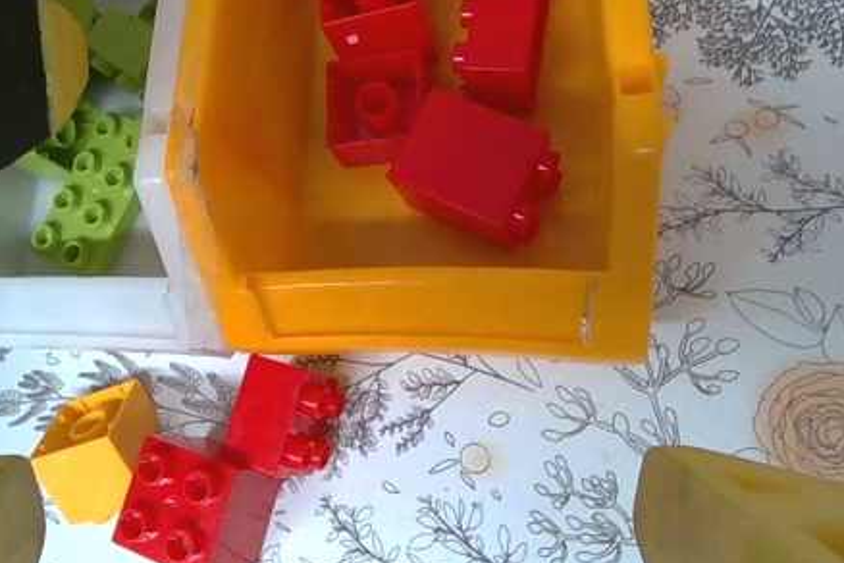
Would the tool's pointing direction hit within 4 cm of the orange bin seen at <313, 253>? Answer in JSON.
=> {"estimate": false}
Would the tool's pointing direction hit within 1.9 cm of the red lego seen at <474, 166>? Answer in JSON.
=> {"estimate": false}
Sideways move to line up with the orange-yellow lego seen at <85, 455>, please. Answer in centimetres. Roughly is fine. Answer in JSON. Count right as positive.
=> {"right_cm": -8}
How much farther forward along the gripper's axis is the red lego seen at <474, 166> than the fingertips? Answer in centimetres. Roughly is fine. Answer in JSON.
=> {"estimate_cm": 13}
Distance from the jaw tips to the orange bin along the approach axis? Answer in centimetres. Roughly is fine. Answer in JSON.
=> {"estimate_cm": 16}
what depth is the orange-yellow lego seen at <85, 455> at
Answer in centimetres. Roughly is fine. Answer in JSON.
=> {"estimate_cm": 24}
